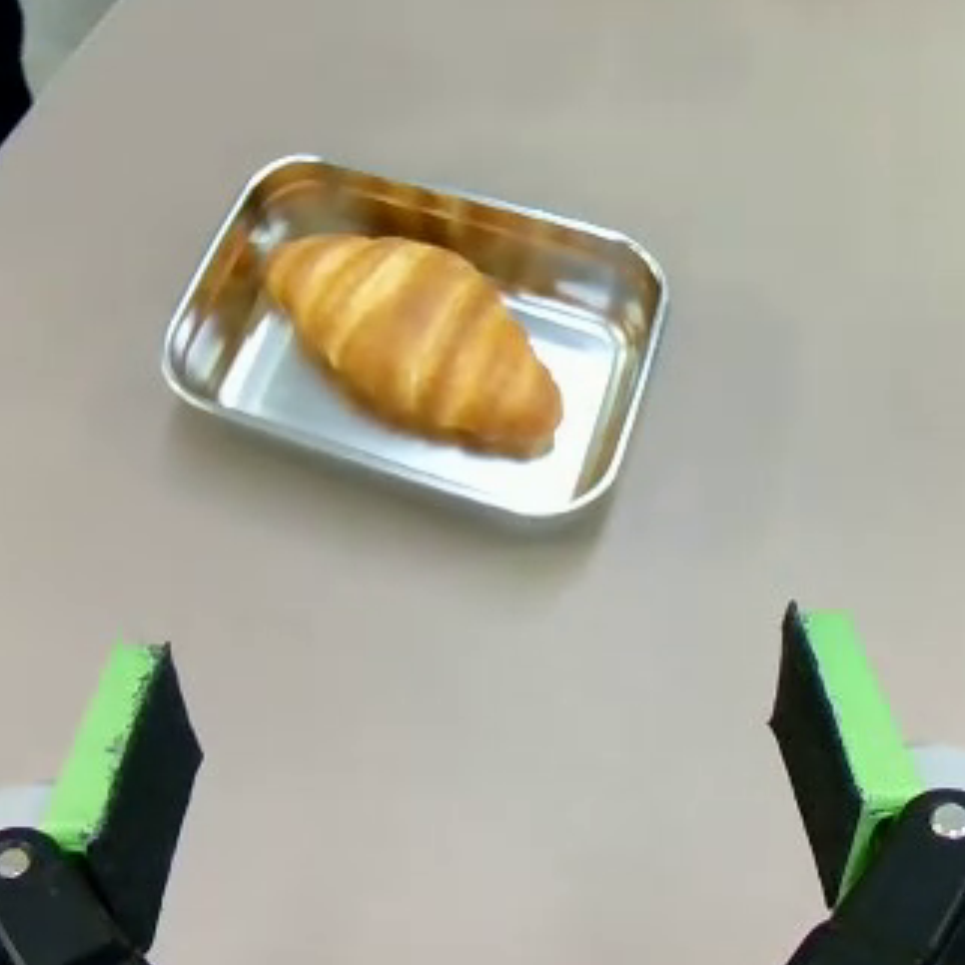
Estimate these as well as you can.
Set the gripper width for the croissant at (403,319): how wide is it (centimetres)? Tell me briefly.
A grasp on the croissant at (403,319) requires a jaw opening of about 7.2 cm.

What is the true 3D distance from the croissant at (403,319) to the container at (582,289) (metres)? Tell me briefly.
The container at (582,289) lies at a distance from the croissant at (403,319) of about 0.086 m.

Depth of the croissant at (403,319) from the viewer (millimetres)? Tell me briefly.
The camera sees the croissant at (403,319) at a depth of 434 mm.

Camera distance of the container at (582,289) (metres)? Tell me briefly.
The container at (582,289) appears at a camera distance of 0.471 m.

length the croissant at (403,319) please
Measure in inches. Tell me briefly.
Taking its longest dimension, the croissant at (403,319) measures about 5.1 in.

